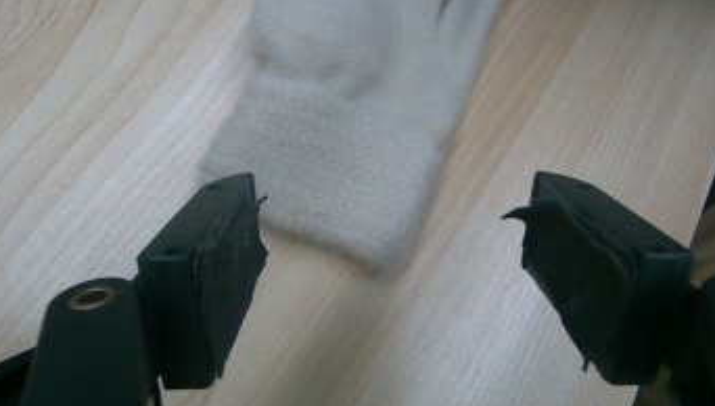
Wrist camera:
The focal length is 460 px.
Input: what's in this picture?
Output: a light grey knitted glove lies on a pale wood-grain surface, with the black jaws of a gripper open on either side of its cuff.
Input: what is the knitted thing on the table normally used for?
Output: keeping a hand warm
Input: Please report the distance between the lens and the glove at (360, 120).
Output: 6.4in
